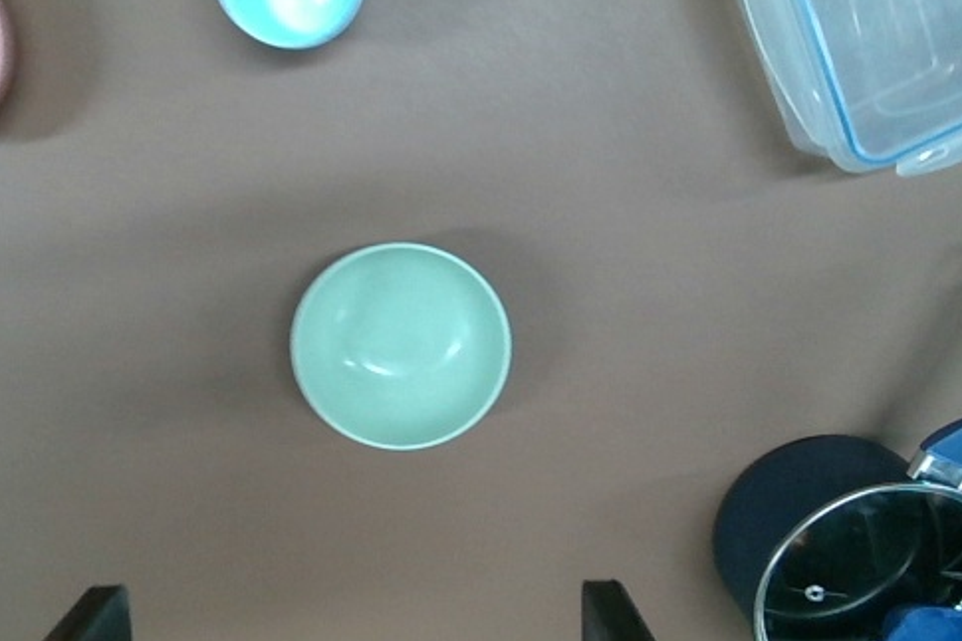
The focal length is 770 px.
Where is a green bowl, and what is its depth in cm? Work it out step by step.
Position in the image: (401, 330)
Edges: (292, 346), (510, 346)
Size in the image = 510 - 292 = 218 px
Physical size ~ 14.4 cm
Distance from the camera = focal length * physical size / size in the image = 770 * 14.4 / 218 = 50.9 cm
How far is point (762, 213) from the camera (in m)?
0.505
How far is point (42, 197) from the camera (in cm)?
50.3
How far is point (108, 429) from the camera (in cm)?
54.6
